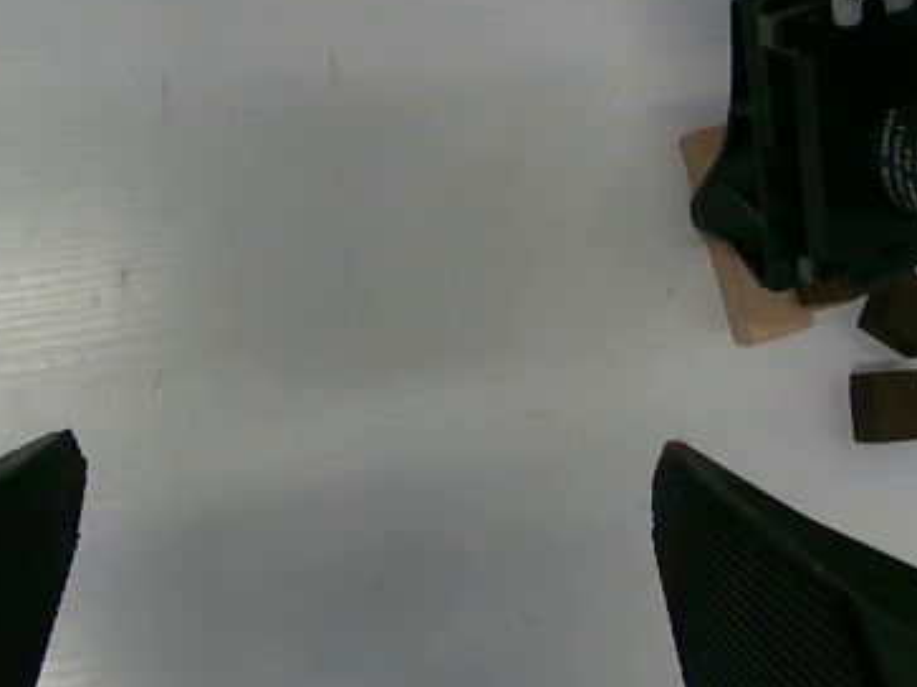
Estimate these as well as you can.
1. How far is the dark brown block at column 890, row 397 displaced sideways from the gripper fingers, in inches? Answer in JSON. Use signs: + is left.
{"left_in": -8.3}
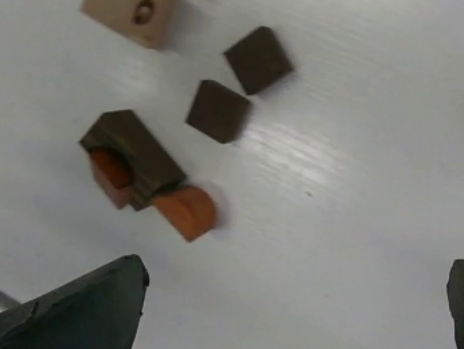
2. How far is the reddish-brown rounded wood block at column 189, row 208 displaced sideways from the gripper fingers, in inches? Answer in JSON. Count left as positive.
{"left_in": 2.9}
